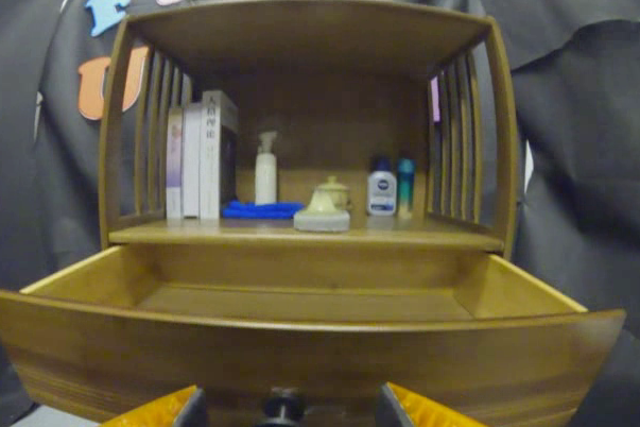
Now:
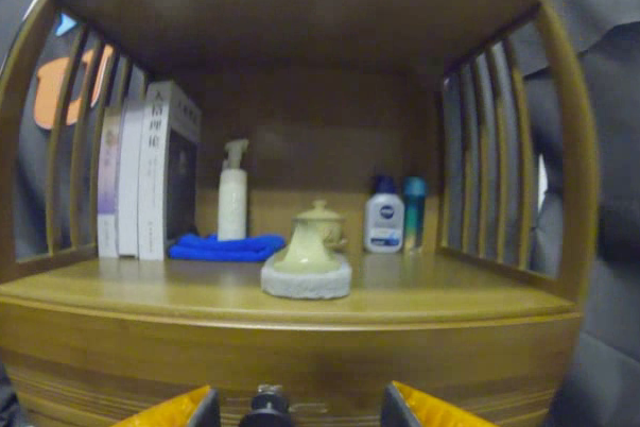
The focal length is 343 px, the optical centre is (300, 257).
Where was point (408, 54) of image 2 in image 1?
[397, 63]
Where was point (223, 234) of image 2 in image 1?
[259, 200]
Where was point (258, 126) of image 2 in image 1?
[283, 120]
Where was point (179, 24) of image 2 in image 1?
[222, 45]
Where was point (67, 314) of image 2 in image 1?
[167, 243]
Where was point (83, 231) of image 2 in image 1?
[151, 200]
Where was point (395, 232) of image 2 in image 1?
[390, 200]
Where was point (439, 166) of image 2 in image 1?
[425, 150]
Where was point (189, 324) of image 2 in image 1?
[251, 243]
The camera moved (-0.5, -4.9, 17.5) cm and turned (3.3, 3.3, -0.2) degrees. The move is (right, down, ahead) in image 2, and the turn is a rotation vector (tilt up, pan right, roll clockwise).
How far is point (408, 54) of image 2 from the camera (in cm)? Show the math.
Match in image 1: (397, 63)
Lens distortion: too large to triangulate
Depth ≈ 42.7 cm
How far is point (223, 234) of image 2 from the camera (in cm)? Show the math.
Match in image 1: (259, 200)
Lens distortion: too large to triangulate
Depth ≈ 51.5 cm
